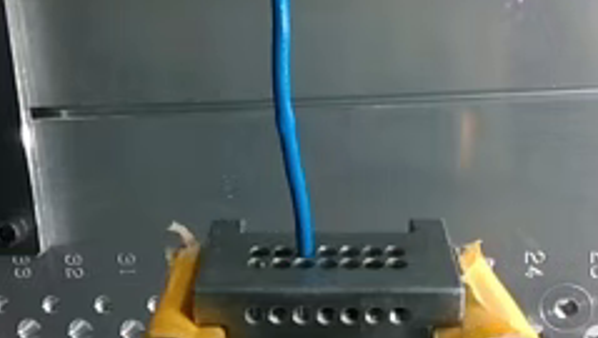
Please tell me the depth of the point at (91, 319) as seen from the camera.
About 27.6 cm
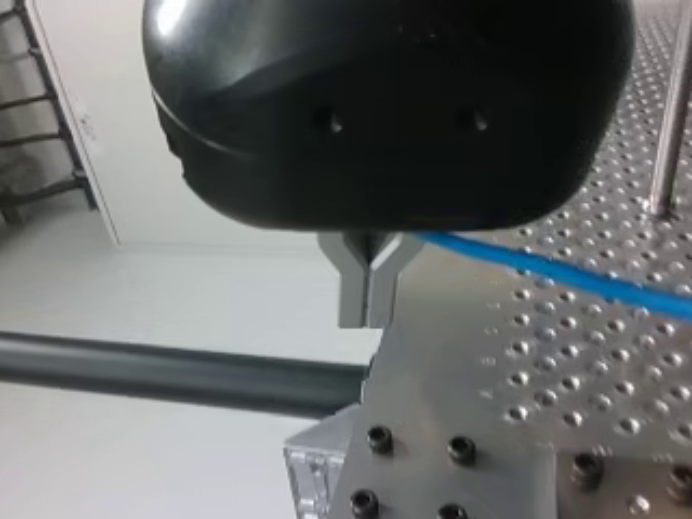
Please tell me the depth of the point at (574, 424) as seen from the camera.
About 25.3 cm
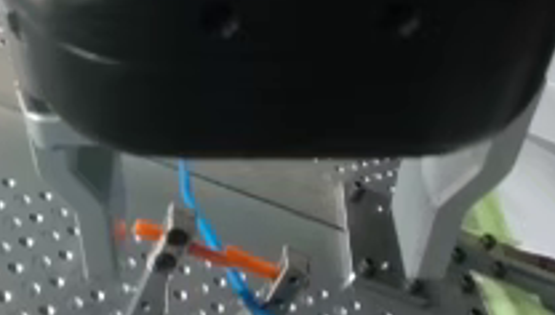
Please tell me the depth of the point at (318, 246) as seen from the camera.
About 48.3 cm
